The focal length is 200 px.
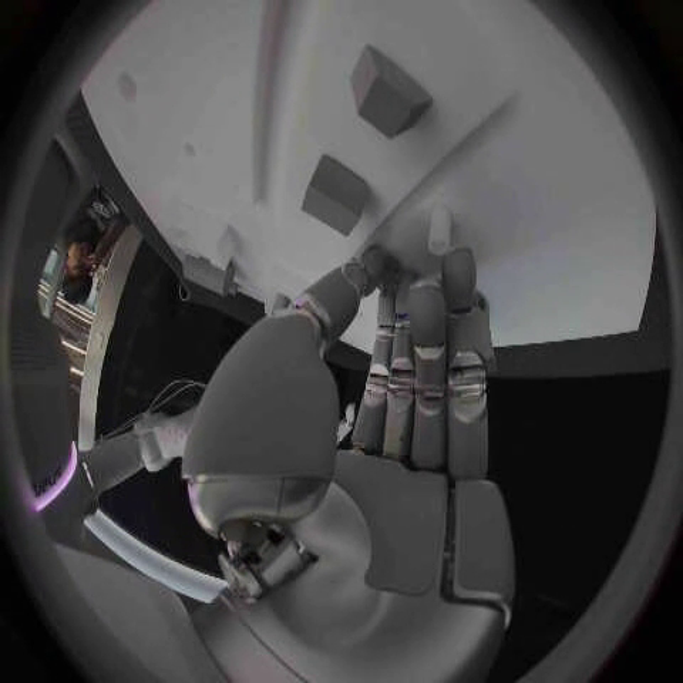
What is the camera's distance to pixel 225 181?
0.281 feet

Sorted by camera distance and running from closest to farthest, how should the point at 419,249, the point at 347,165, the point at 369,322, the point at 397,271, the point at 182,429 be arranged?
the point at 347,165 → the point at 419,249 → the point at 397,271 → the point at 369,322 → the point at 182,429

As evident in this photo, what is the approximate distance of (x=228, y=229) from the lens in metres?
0.138

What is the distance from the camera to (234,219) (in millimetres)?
126

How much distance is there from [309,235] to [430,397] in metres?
0.104

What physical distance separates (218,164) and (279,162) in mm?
36

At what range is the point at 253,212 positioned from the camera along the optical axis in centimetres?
11.5

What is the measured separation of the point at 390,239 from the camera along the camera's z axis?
0.106 metres

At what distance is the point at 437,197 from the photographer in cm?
7.1

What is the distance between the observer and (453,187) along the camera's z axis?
6.4 cm

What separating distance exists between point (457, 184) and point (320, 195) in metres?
0.056

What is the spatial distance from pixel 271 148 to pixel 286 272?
0.354 feet

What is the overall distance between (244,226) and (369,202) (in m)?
0.109

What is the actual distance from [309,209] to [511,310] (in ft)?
0.485

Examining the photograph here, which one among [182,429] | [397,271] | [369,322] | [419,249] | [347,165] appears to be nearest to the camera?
[347,165]

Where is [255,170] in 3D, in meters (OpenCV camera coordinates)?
(-0.045, -0.070, 0.076)

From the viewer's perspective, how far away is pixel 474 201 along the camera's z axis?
0.064 meters

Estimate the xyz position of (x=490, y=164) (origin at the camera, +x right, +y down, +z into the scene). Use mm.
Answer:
(55, -54, 48)

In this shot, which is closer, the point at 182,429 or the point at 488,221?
the point at 488,221

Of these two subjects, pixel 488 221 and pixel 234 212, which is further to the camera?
pixel 234 212

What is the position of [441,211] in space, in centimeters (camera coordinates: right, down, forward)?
(4.5, -4.8, 7.4)

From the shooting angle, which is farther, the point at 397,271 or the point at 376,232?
the point at 397,271

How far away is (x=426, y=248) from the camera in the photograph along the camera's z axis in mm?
101
